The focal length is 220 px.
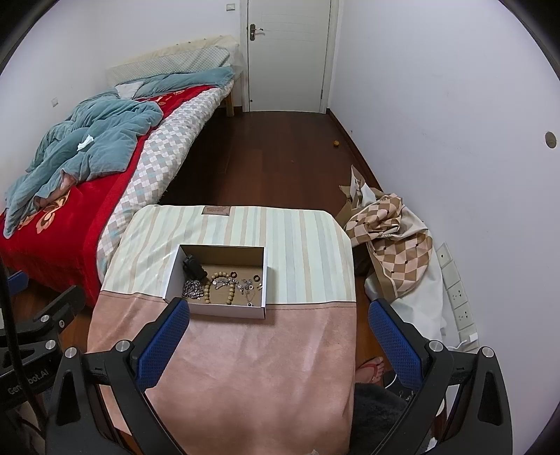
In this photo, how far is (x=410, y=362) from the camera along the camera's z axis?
0.198 ft

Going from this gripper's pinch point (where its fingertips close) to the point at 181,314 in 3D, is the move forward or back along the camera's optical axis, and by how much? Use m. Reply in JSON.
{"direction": "back", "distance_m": 0.032}

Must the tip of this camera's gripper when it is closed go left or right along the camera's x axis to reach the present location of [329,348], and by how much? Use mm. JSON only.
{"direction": "right", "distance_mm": 93}

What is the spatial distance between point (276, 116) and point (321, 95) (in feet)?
1.865

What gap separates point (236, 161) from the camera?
147.3 centimetres

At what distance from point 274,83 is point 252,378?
2428mm

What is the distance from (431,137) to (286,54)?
1.761 metres

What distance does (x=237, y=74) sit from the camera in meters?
1.608

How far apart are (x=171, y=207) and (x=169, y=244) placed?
0.133m

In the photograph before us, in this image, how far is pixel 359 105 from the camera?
1.350 m

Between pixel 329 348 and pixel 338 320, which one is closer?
pixel 329 348

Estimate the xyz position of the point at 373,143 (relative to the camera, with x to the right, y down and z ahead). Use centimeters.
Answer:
(64.1, -63.1, 125.5)

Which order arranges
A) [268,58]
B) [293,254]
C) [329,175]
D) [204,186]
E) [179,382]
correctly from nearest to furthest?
[179,382] → [293,254] → [204,186] → [329,175] → [268,58]

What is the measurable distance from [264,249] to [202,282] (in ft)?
0.500

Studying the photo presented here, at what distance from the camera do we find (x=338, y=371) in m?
0.327

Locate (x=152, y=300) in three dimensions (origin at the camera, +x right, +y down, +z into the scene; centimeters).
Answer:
(-27.1, 13.4, 39.1)

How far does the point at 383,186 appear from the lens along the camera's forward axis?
1202mm

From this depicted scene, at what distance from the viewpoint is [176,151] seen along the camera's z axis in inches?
29.98

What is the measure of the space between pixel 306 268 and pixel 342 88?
193.3 centimetres

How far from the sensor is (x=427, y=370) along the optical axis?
0.053 m

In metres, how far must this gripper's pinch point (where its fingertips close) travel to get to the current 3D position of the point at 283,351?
0.280

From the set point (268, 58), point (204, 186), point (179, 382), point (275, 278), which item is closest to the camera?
point (179, 382)

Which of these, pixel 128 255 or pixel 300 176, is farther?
pixel 300 176

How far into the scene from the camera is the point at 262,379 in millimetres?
317

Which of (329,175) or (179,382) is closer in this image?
(179,382)

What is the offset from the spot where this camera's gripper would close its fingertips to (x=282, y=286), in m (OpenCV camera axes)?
(0.007, 0.064, 0.302)

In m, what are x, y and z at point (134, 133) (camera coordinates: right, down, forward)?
(-0.590, -0.427, 0.663)
